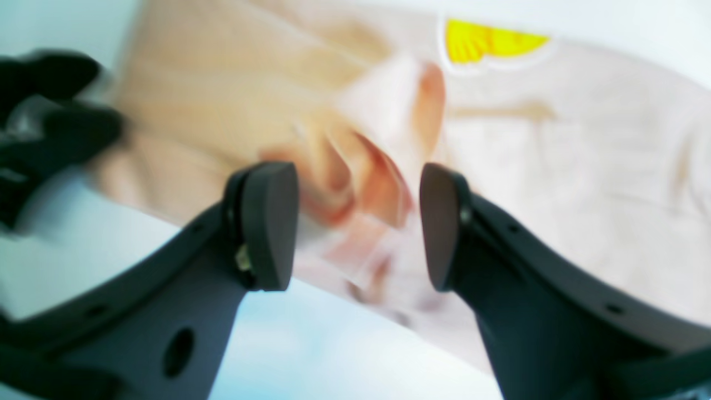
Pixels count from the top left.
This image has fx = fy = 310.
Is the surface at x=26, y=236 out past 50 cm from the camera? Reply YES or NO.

NO.

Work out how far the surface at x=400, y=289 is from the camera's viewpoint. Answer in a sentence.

It's roughly 20.6 cm from the lens.

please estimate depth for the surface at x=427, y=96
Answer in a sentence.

I'd say 20.3 cm.

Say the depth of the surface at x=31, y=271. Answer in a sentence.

It's about 23.9 cm away.

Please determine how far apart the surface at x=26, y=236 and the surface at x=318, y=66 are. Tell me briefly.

Somewhere around 26.5 cm.

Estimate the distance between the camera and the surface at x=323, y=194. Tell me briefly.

Estimated at 20.9 cm.

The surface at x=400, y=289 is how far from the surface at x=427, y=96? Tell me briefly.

Roughly 13.1 cm.

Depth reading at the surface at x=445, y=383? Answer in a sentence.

Its depth is about 20.4 cm.

